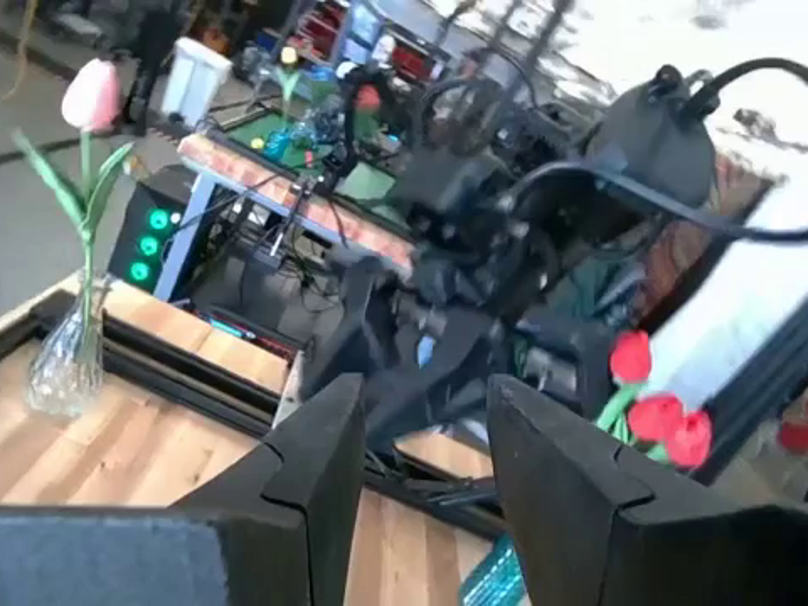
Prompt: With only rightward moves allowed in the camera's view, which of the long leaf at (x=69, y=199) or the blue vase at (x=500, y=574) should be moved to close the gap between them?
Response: the long leaf

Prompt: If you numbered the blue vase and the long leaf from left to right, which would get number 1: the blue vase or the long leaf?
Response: the long leaf

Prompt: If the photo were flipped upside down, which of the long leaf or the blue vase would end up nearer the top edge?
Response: the blue vase

